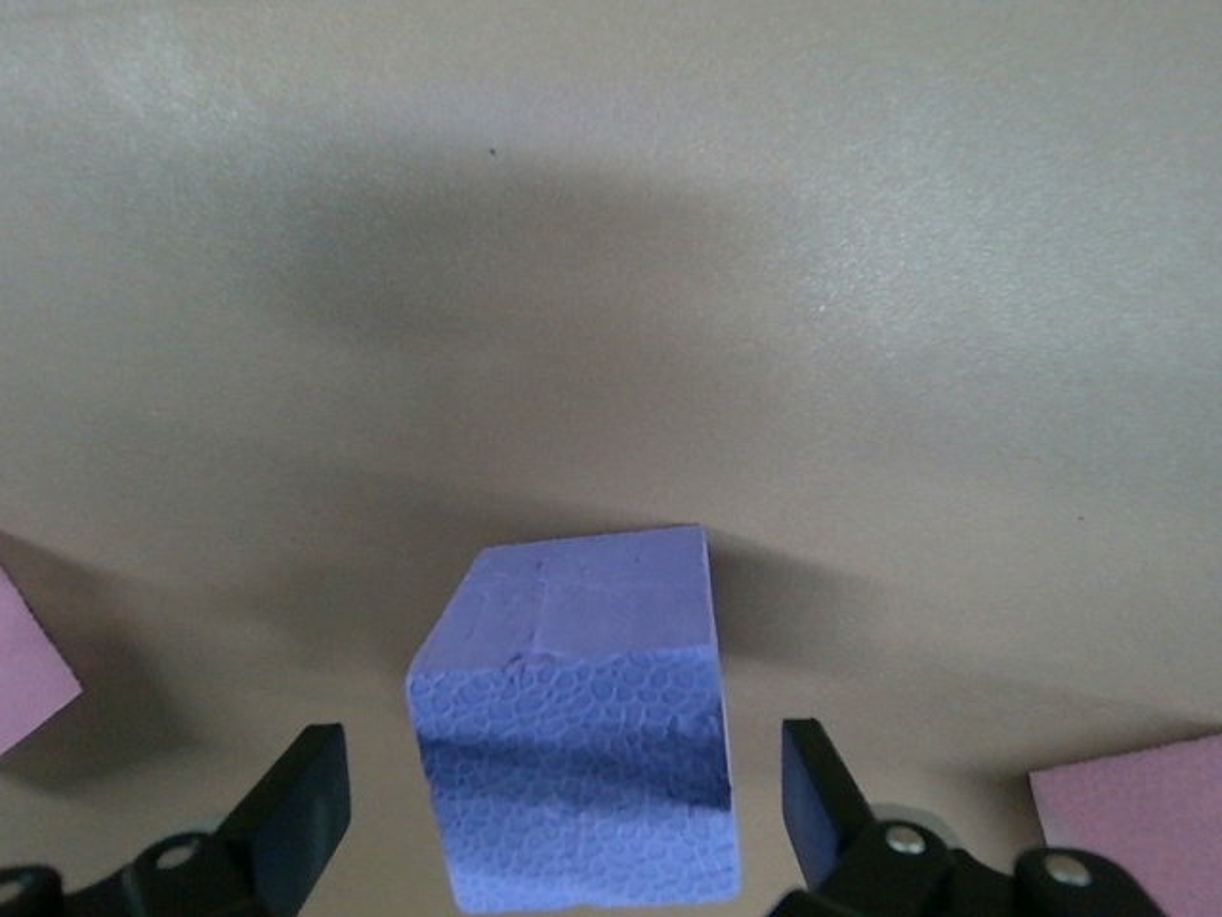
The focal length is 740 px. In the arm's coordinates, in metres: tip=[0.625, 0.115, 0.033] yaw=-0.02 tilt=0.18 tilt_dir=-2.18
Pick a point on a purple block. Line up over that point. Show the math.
Purple block: pixel (566, 677)
Where the gripper would land: (567, 730)
Offset right in the image: about 0.003 m
Offset up in the image: about 0.028 m
Image right, in the arm's axes = (cos(yaw), sin(yaw)) = (cos(-0.02), sin(-0.02)) = (1.000, -0.020)
Image up, in the arm's axes = (-sin(yaw), cos(yaw)) = (0.020, 1.000)
Move = offset right * image right + offset up * image up = 0.003 * (1.000, -0.020) + 0.028 * (0.020, 1.000) = (0.004, 0.028) m
New position = tip + move = (0.625, 0.115) + (0.004, 0.028) = (0.629, 0.143) m
Length of the move = sqrt(0.004^2 + 0.028^2) = 0.028 m
Lined up to begin with (within 0.02 m)? 0.028 >= 0.02, so no
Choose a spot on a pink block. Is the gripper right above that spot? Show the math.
Pink block: pixel (1142, 810)
Where the gripper would land: (567, 730)
Offset right in the image: about 0.138 m
Offset up in the image: about -0.029 m
Image right, in the arm's axes = (cos(yaw), sin(yaw)) = (cos(-0.02), sin(-0.02)) = (1.000, -0.020)
Image up, in the arm's axes = (-sin(yaw), cos(yaw)) = (0.020, 1.000)
Move = offset right * image right + offset up * image up = 0.138 * (1.000, -0.020) + (-0.029) * (0.020, 1.000) = (0.137, -0.032) m
New position = tip + move = (0.625, 0.115) + (0.137, -0.032) = (0.762, 0.083) m
Length of the move = sqrt(0.137^2 + (-0.032)^2) = 0.141 m
Lined up (within 0.02 m)? 0.141 >= 0.02, so no
